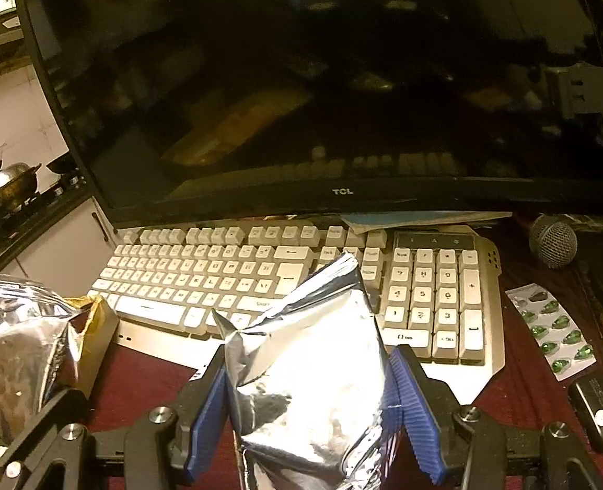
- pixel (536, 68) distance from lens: 17.3 cm
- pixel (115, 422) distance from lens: 21.0 cm
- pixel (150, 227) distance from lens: 40.7 cm
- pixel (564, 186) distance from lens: 22.0 cm
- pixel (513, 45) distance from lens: 17.0 cm
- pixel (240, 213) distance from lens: 35.2 cm
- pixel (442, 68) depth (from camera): 20.5 cm
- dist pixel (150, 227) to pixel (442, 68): 39.0 cm
